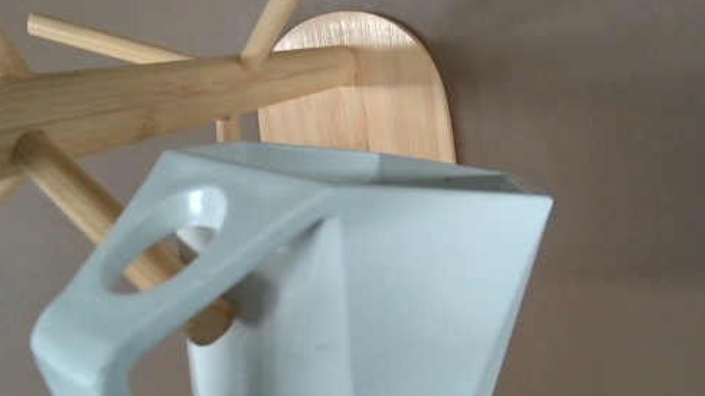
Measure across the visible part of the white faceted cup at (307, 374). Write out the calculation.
Real size ≈ 9.0 cm
Edges: (32, 351), (493, 391)
Size in the image = sqrt((493 - 32)^2 + (391 - 351)^2) = 463 px
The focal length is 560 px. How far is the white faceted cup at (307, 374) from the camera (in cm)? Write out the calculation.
Distance from the camera = focal length * real size / size in the image = 560 * 9.0 / 463 = 10.9 cm
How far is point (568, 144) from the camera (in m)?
0.34
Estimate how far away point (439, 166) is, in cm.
14.0
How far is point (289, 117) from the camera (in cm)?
37.5
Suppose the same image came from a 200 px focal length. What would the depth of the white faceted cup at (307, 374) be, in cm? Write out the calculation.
Distance from the camera = focal length * real size / size in the image = 200 * 9.0 / 463 = 3.9 cm
